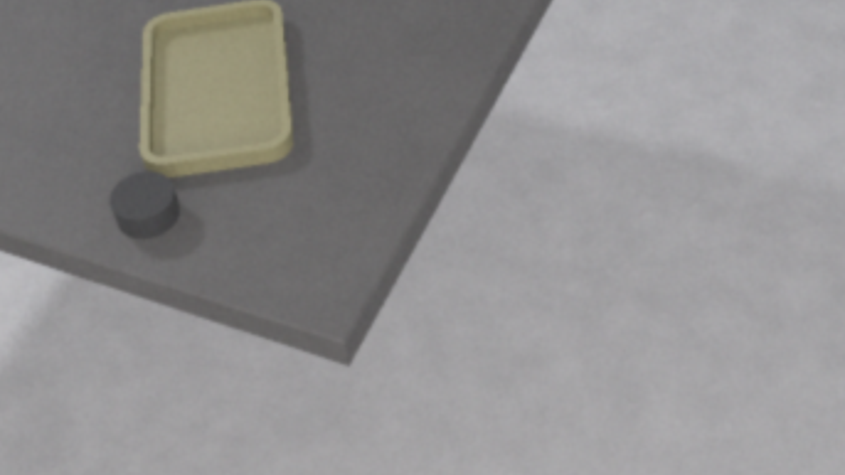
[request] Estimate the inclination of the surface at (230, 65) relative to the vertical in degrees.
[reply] around 90 deg
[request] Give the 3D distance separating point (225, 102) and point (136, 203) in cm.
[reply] around 13 cm
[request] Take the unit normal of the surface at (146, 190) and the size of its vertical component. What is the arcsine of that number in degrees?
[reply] around 90 deg
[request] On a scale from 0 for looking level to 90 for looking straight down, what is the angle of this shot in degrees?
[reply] around 49 deg
